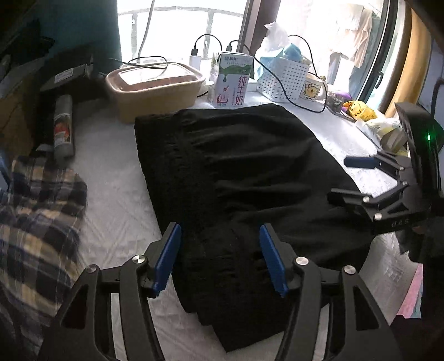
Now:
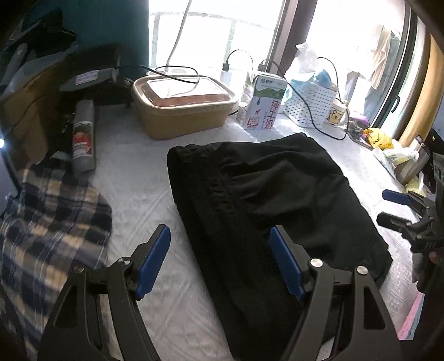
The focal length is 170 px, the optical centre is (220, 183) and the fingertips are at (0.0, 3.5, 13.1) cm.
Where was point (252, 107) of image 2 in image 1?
[219, 85]
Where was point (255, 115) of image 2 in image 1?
[224, 92]
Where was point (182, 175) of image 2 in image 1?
[145, 142]
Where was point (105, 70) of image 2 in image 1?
[79, 67]
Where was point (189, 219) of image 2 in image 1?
[154, 185]
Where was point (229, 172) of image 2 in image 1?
[190, 136]
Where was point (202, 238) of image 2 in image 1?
[166, 203]
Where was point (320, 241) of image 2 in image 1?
[300, 213]
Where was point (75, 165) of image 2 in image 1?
[56, 153]
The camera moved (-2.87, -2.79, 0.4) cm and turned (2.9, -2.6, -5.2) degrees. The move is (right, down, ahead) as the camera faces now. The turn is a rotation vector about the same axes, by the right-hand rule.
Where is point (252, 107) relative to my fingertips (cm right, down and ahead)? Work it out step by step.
In image 1: (219, 85)
Lens distortion: too large to triangulate
Estimated depth ≈ 26.6 cm
Right of the camera ≈ 5.4 cm
Down from the camera ≈ -12.8 cm
Offset = (right, down, depth) - fingertips = (5.4, -12.8, 26.6) - (0.0, 3.5, 13.1) = (5.4, -16.3, 13.5) cm
If I closed now, would that point be between the fingertips? no
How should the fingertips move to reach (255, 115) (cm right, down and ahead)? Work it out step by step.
In image 1: (224, 92)
Lens distortion: too large to triangulate
Estimated depth ≈ 28.1 cm
Right of the camera ≈ 6.3 cm
Down from the camera ≈ -12.1 cm
Offset = (right, down, depth) - fingertips = (6.3, -12.1, 28.1) - (0.0, 3.5, 13.1) = (6.3, -15.6, 15.0) cm
If I closed now, would that point be between the fingertips? no
